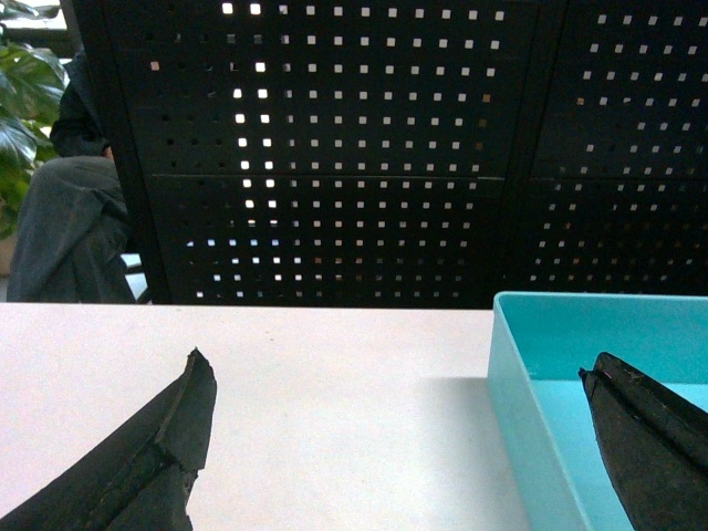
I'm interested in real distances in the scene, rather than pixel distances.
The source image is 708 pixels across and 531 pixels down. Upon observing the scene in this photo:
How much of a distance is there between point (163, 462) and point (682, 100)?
0.860 metres

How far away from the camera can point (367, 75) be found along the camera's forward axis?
0.642m

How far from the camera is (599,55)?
0.644 metres

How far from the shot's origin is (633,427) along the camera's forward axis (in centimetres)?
8.4

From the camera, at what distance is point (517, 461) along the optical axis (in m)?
0.336

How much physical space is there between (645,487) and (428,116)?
658 mm

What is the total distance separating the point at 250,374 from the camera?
1.459ft

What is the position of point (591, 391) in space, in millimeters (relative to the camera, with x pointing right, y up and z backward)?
(50, -26, -98)

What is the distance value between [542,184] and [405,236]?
0.243m

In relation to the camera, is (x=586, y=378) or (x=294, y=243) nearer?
(x=586, y=378)

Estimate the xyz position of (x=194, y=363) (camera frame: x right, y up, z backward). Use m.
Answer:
(-0.035, -0.018, -0.092)

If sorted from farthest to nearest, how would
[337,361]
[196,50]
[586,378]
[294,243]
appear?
[294,243]
[196,50]
[337,361]
[586,378]

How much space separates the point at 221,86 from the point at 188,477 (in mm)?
666

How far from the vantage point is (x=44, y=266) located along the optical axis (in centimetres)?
103.7

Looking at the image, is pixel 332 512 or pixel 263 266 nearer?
pixel 332 512

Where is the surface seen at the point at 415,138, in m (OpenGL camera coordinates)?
(0.078, 0.213, -0.692)

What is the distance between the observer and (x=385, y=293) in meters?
0.835

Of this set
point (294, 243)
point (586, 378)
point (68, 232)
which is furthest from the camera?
point (68, 232)

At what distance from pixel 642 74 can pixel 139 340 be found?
777 mm

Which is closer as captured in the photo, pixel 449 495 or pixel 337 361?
pixel 449 495

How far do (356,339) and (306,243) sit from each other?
1.066 feet

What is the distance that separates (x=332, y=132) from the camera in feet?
2.242

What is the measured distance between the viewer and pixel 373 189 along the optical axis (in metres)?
0.735
